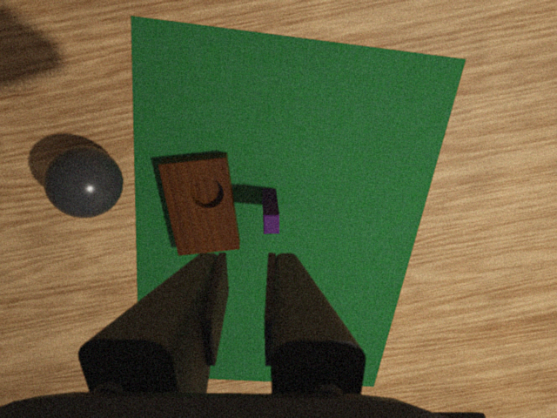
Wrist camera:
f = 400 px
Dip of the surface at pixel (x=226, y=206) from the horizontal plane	0°
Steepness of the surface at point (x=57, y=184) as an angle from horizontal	24°
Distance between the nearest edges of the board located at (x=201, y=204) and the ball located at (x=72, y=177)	0.029 m
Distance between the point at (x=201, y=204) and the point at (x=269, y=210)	0.070 m
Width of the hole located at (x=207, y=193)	0.028 m
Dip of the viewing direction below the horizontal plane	67°
